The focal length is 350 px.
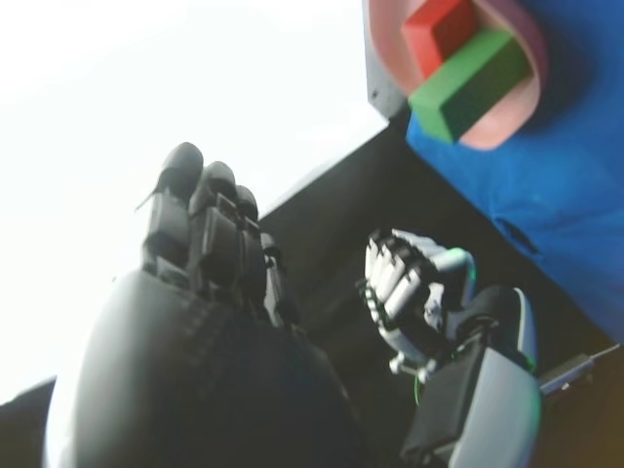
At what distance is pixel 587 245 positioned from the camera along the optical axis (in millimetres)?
277

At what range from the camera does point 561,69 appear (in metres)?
0.170

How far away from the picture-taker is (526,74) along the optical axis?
18.5 cm

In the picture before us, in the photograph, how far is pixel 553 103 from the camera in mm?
191

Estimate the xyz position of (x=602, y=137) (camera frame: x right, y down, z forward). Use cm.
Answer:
(16.0, -7.2, 18.4)

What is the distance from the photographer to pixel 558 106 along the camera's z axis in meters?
0.190

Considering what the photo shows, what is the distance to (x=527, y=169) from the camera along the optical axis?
0.856ft

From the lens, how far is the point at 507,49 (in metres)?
0.174

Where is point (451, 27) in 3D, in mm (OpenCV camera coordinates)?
(76, -137, 187)

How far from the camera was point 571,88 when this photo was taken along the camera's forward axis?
17.3 cm

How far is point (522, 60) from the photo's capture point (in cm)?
17.9
